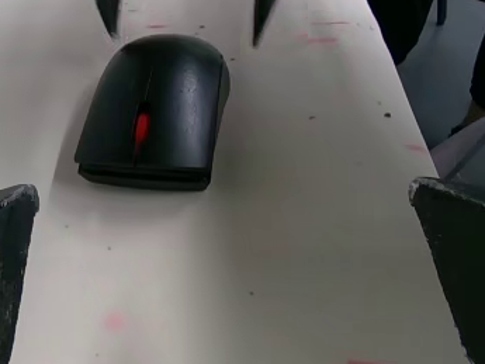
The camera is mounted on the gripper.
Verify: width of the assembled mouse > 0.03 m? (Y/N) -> Y
